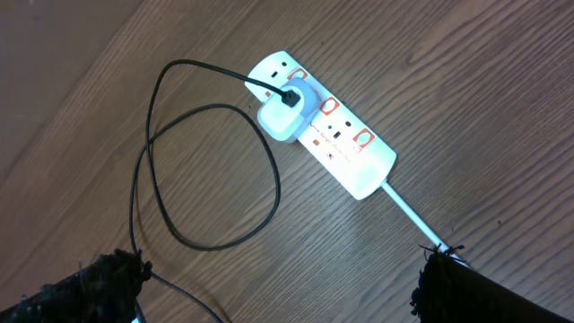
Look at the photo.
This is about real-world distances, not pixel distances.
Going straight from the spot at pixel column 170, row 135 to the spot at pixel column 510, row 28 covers 0.435 m.
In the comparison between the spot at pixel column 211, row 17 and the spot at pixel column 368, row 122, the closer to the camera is the spot at pixel column 368, row 122.
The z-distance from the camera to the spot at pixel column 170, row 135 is 0.430 m.
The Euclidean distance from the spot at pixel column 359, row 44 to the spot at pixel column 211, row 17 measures 0.220 m.
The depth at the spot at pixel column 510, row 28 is 0.298 m.
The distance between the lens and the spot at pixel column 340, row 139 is 0.321 m.
